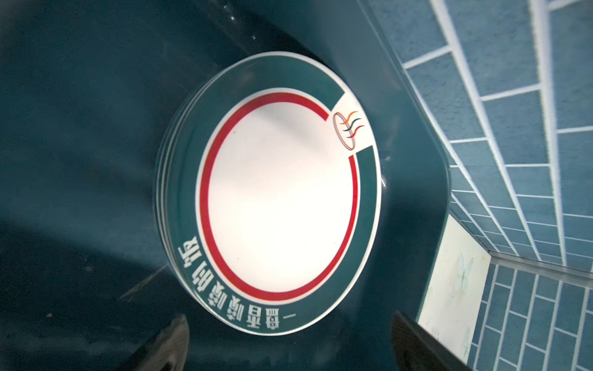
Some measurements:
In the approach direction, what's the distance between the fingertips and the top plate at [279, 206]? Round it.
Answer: Close to 0.08 metres.
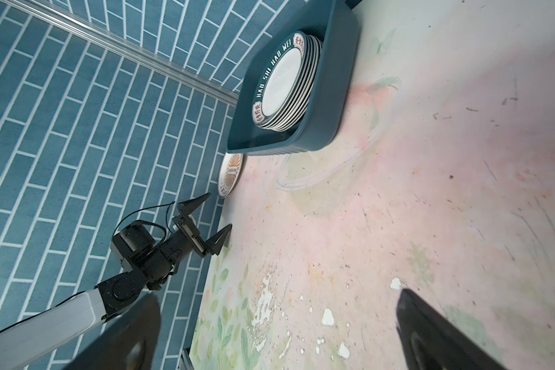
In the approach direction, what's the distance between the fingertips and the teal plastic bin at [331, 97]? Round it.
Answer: Close to 0.29 metres.
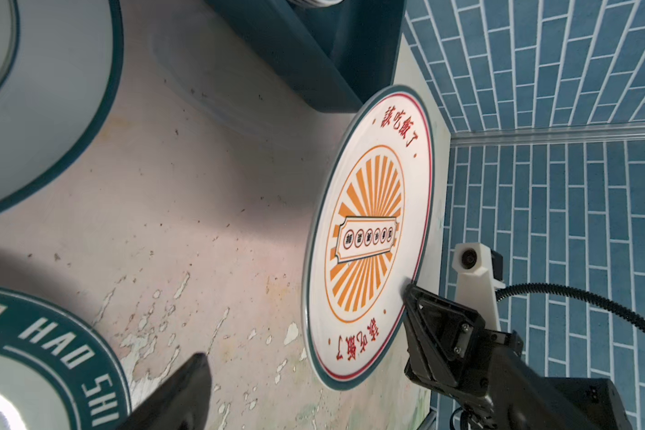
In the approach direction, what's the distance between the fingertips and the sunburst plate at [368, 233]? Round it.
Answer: Close to 0.11 metres.
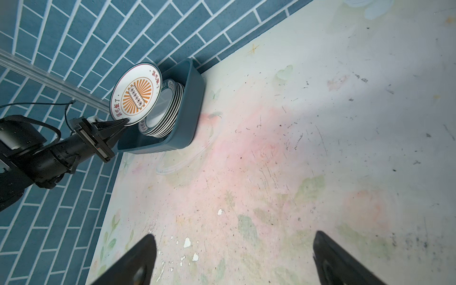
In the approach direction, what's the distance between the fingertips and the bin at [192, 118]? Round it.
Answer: Close to 0.35 metres.
